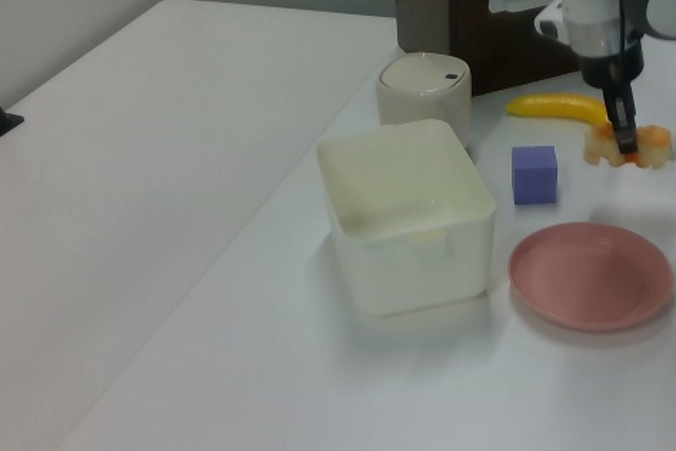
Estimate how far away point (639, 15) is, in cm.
87.8
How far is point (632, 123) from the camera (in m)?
1.053
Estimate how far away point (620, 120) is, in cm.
105.8
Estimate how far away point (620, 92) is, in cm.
105.1
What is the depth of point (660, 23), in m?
0.868
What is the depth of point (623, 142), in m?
1.130
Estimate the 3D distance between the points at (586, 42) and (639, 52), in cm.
7.8
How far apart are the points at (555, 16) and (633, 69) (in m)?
0.113
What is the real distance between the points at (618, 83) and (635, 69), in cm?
2.6
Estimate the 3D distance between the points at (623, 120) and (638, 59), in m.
0.075
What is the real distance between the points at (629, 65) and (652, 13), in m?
0.169
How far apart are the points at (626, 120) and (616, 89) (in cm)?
4.0
